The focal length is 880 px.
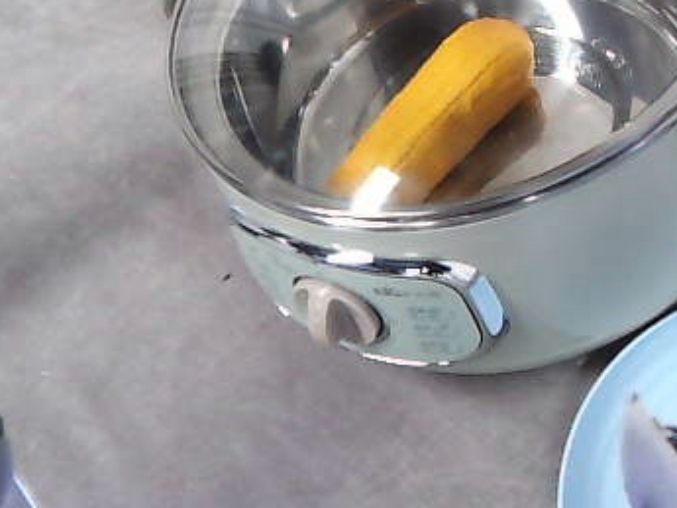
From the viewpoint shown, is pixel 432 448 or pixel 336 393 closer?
pixel 432 448

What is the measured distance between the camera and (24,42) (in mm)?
680

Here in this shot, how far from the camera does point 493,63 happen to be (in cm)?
39.1

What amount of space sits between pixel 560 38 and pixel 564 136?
0.174ft

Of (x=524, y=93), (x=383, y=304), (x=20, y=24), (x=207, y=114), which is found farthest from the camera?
(x=20, y=24)

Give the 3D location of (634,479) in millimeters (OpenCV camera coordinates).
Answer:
(35, 26, 104)

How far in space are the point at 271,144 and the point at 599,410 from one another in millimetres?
190

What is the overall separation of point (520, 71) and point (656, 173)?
0.368 feet

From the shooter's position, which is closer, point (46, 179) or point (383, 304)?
point (383, 304)

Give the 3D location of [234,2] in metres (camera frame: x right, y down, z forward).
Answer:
(-0.049, -0.119, 0.419)

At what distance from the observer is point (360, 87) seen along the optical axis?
466 millimetres

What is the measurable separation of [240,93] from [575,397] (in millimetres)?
205

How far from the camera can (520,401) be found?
1.309 feet

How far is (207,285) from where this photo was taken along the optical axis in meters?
0.494

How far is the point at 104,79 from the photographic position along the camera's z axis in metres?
0.624

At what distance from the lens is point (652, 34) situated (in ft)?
1.330

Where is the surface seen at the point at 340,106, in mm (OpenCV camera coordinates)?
(1, -77, 463)

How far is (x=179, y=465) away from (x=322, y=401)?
3.09 inches

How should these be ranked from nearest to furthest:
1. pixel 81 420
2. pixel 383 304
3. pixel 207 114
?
pixel 383 304
pixel 207 114
pixel 81 420

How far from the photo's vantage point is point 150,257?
0.518m

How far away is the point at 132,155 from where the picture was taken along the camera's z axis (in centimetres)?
57.1

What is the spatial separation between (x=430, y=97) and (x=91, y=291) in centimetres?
24.2
